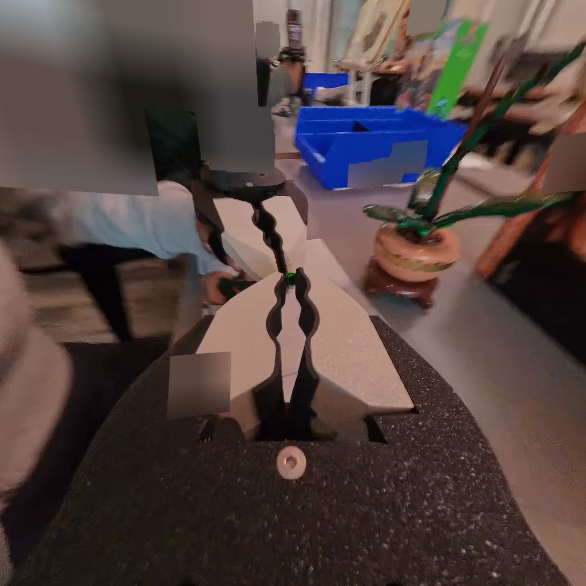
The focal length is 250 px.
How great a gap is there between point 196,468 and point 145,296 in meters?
1.403

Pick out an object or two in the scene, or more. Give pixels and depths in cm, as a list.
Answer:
- brown stand [403, 288]: 26.1 cm

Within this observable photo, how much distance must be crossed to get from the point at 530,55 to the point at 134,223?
3.546m

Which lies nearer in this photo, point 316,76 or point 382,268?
point 382,268

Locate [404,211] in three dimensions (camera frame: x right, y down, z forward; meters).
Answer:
(0.100, -0.073, 0.221)

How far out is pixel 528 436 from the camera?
182 mm

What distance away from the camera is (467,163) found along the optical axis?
25.15 inches

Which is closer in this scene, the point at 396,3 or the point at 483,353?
the point at 483,353

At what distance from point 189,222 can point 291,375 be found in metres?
0.196

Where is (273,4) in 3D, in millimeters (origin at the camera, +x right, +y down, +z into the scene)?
(-351, -5067, 4312)

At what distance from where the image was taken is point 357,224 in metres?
0.406

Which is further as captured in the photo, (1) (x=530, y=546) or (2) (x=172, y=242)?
(2) (x=172, y=242)

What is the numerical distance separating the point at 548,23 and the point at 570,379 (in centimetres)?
621.6

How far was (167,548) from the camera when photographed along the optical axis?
3.9cm

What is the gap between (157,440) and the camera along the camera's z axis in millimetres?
56

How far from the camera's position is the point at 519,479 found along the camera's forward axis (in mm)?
163

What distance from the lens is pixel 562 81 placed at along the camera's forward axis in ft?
10.935

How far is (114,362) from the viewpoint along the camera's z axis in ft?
1.131
